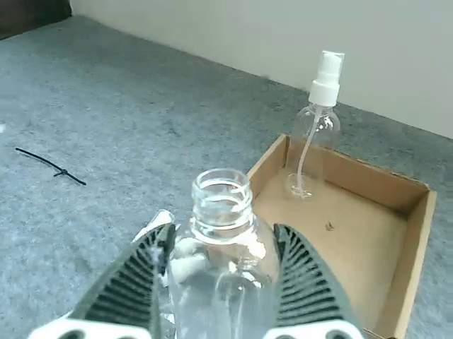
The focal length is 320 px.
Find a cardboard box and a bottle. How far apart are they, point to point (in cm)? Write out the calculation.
Cardboard box: pixel (367, 222), depth ≈ 31.1 cm
Bottle: pixel (224, 263), depth ≈ 10.0 cm
Difference across the image ≈ 13.4 cm
Depth difference = 31.1 - 10.0 = 21.1 cm
Total distance = √(difference across the image² + depth difference²) = √(13.4² + 21.1²) = 25.0 cm
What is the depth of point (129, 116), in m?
0.42
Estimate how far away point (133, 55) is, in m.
0.55
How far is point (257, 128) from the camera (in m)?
0.41
